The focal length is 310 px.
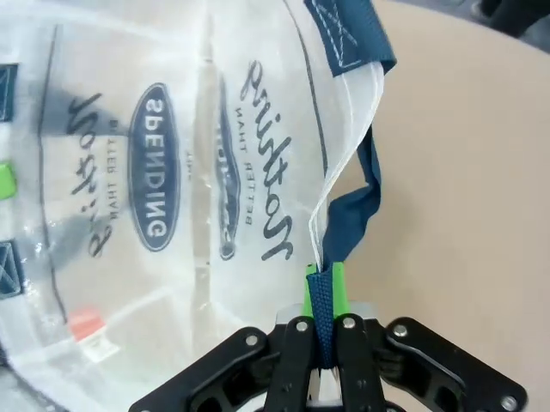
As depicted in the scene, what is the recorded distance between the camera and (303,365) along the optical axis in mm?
83

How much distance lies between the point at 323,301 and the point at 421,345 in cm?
4.0

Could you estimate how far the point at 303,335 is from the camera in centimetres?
9.7

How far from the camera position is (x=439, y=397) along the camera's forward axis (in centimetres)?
7.4

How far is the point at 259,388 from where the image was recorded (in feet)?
0.321

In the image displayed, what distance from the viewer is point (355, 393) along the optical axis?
6.9 centimetres

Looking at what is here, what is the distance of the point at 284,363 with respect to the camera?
0.085 metres

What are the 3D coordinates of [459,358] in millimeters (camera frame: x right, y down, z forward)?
(56, 42, 74)

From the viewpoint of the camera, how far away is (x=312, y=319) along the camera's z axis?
0.106m

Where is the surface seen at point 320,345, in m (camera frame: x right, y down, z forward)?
(0.017, 0.045, 0.102)

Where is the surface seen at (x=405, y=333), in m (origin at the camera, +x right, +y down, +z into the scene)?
(0.044, 0.038, 0.090)

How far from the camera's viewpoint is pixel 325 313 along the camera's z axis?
109 millimetres

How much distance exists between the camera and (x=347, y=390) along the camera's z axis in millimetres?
70
